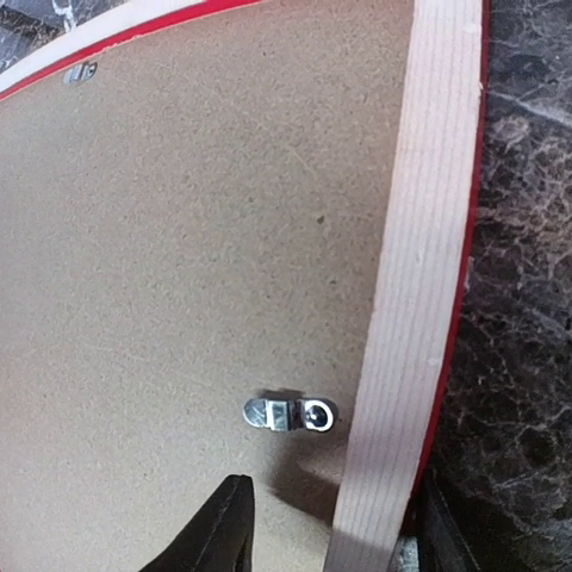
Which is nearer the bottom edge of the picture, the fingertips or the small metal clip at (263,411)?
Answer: the fingertips
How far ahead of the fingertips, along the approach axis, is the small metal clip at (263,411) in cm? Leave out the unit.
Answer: 2.0
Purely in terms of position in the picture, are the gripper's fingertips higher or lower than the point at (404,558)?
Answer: higher
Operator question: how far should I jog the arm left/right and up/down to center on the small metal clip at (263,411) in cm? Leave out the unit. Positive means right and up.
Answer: (-2.0, +1.0)
